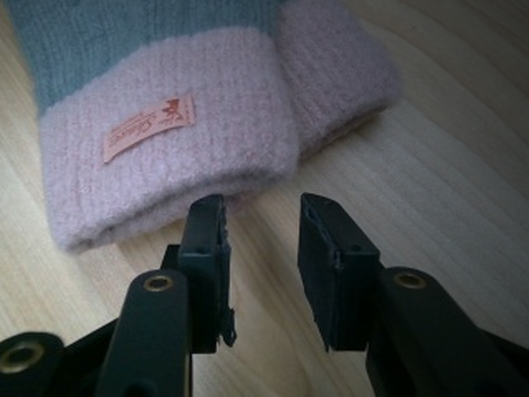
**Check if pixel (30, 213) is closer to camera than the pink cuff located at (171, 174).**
No

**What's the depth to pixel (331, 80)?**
Depth: 124 mm.

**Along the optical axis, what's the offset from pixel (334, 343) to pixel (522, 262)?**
48 mm.

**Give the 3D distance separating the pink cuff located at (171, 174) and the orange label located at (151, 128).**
17 mm

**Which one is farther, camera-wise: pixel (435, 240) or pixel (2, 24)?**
Pixel (2, 24), I'd say.

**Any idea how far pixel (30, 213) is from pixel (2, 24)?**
Around 91 mm.

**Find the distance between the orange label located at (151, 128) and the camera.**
I'd say 108 mm.

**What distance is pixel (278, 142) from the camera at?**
About 110 mm.

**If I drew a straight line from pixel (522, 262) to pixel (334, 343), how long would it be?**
Roughly 85 mm in a straight line.

